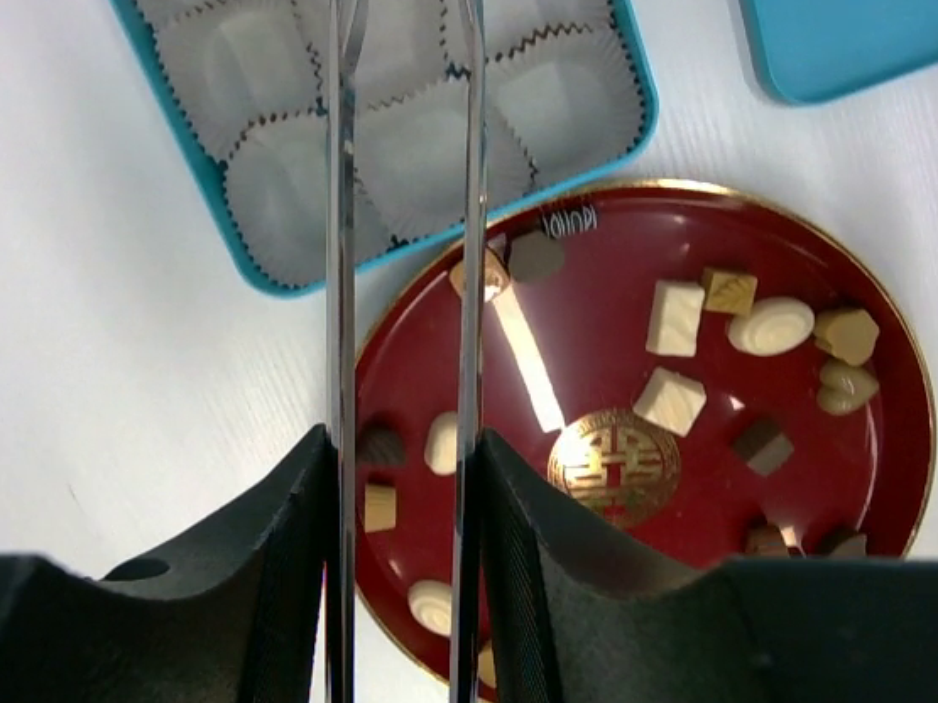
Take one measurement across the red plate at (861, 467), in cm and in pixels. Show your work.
True size ≈ 21.0 cm
Edge pixels: (484, 374), (925, 374)
Apparent size = 925 − 484 = 441 px
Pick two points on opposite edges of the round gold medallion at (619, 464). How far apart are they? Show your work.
True size ≈ 7.1 cm
Edge pixels: (563, 429), (670, 497)
Apparent size = √((670 − 563)² + (497 − 429)²) = 127 px
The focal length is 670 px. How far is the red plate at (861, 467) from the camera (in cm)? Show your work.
Distance = focal length × true size ÷ apparent size = 670 × 21.0 ÷ 441 = 31.9 cm
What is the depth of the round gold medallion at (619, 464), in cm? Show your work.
Distance = focal length × true size ÷ apparent size = 670 × 7.1 ÷ 127 = 37.5 cm
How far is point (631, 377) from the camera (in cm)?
34.2
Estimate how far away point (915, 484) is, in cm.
33.1
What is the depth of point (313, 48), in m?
0.282
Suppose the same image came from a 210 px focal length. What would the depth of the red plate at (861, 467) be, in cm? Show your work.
Distance = focal length × true size ÷ apparent size = 210 × 21.0 ÷ 441 = 10.0 cm
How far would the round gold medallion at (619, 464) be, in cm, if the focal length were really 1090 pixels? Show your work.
Distance = focal length × true size ÷ apparent size = 1090 × 7.1 ÷ 127 = 60.9 cm
